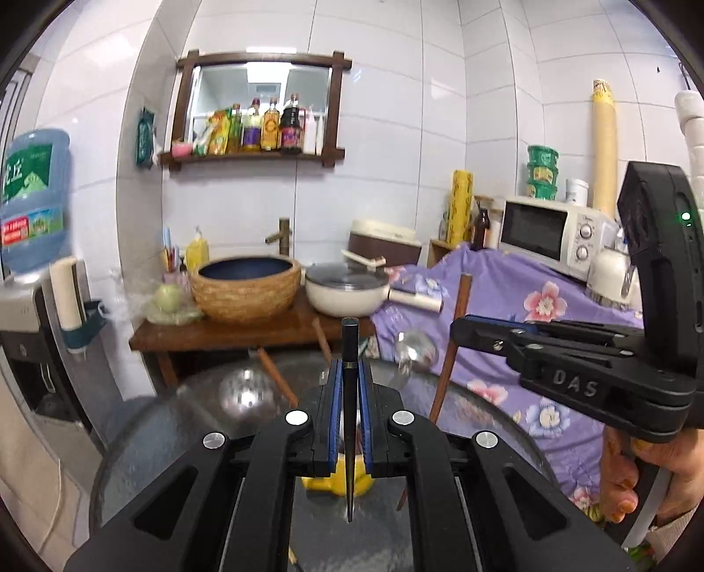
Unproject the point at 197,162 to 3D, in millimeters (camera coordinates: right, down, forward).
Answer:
(-637, -553, 880)

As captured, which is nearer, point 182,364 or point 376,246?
point 182,364

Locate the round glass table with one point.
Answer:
[484, 418]

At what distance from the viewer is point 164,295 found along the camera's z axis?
0.72 meters

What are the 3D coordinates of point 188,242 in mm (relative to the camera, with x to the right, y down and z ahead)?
(-697, -230, 990)

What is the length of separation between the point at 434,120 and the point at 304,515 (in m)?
1.56

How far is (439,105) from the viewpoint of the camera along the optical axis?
1108mm

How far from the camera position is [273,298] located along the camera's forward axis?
0.78 m

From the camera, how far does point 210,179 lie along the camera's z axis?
935 millimetres

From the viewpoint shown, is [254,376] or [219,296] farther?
[219,296]

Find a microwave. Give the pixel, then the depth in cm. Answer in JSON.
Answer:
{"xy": [550, 232], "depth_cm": 76.8}

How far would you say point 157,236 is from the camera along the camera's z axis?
2.852ft

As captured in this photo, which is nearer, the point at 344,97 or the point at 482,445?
the point at 482,445

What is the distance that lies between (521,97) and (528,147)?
0.31 m

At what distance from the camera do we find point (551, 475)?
0.29 m

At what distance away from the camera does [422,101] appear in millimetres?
1077

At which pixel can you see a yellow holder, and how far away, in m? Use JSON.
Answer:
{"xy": [327, 484], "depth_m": 0.308}

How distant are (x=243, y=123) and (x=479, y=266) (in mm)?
1110

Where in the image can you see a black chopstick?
(349,343)

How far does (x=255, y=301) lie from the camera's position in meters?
0.74

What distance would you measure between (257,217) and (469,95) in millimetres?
1325
